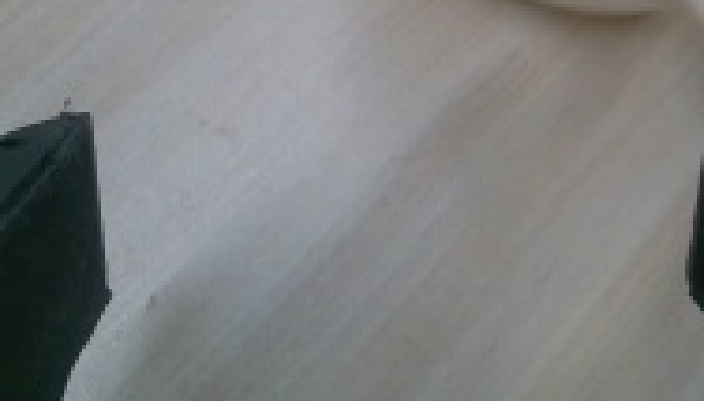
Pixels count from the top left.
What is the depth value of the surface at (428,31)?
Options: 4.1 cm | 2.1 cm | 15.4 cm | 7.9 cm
15.4 cm
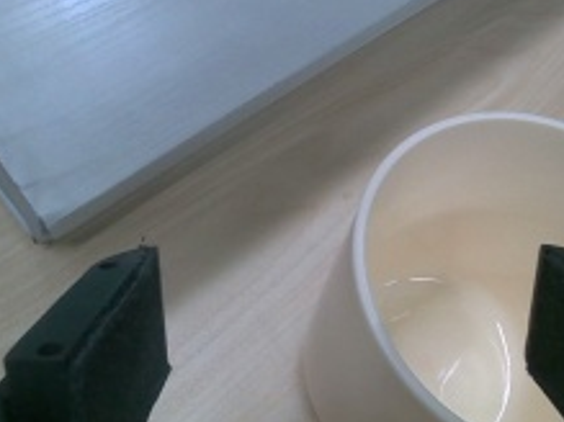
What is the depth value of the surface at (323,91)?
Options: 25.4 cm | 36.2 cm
25.4 cm
